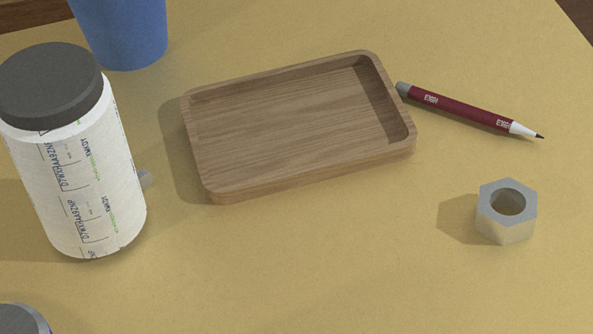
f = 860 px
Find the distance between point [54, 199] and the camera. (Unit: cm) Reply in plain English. Depth: 53.9cm.
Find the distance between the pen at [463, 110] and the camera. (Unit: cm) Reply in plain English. Depth: 65.3cm.
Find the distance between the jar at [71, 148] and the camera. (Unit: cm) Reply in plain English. Depth: 50.8cm.
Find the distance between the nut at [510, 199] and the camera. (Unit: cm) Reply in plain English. Depth: 59.4cm.
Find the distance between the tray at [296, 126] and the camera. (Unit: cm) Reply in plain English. Depth: 66.1cm.
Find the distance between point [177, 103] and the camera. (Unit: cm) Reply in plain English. Depth: 69.0cm.
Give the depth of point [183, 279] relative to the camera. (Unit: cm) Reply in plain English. I'd say 57.7cm.
